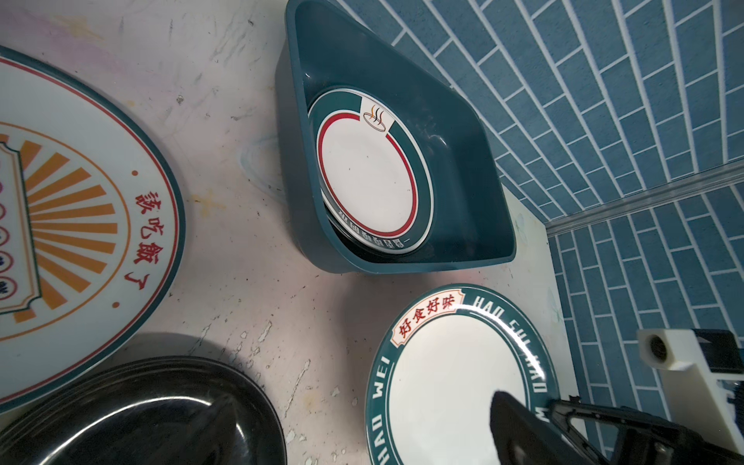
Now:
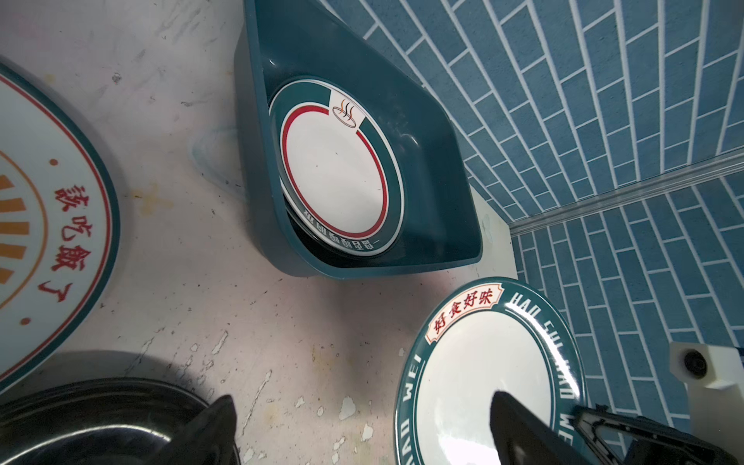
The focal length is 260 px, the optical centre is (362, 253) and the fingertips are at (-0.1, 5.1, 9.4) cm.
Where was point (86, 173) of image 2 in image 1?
[159, 181]
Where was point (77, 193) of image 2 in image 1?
[152, 198]
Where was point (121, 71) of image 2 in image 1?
[183, 94]
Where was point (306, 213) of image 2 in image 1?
[340, 213]
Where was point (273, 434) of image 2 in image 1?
[312, 420]
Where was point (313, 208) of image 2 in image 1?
[346, 208]
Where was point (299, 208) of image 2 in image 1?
[334, 208]
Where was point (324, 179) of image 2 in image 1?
[356, 181]
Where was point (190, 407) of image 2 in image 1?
[244, 386]
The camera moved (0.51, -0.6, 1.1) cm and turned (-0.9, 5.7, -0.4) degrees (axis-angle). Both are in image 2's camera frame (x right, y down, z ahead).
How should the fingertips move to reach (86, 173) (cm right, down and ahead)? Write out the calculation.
In image 1: (159, 181)
Lens distortion: small
With the camera's turn undone = (159, 181) rotated by (0.9, -5.7, 0.4) degrees = (113, 168)
Shift in x = 113 - 86 = 27 px
Pixels from centre = 113 - 362 = -249 px
Depth = (focal length * move right - pixels from centre * move ahead) / shift = (260 * 0.51 - (-249) * 1.1) / 27 = (132.6 - (-273.9)) / 27 = 406.5 / 27 = 15.1 cm
Right of the camera ~ -15.9 cm
Down from the camera ~ -4.4 cm
Offset = (right, down, depth) - fingertips = (-15.9, -4.4, 15.1) - (-0.1, 5.1, 9.4) = (-15.8, -9.5, 5.7) cm
Between the fingers? no
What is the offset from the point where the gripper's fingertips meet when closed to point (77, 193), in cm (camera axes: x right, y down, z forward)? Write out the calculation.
In image 1: (152, 198)
Lens distortion: small
With the camera's turn undone = (152, 198) rotated by (0.9, -5.7, 0.4) degrees = (105, 187)
Shift in x = 105 - 77 = 28 px
Pixels from centre = 105 - 362 = -257 px
Depth = (focal length * move right - pixels from centre * move ahead) / shift = (260 * 0.51 - (-257) * 1.1) / 28 = (132.6 - (-282.7)) / 28 = 415.3 / 28 = 14.8 cm
Right of the camera = (x - centre x) * depth / focal length = (77 - 362) * 14.8 / 260 = -16.2 cm
Down from the camera = (y - centre y) * depth / focal length = (193 - 253) * 14.8 / 260 = -3.4 cm
Offset = (right, down, depth) - fingertips = (-16.2, -3.4, 14.8) - (-0.1, 5.1, 9.4) = (-16.1, -8.5, 5.4) cm
Between the fingers? no
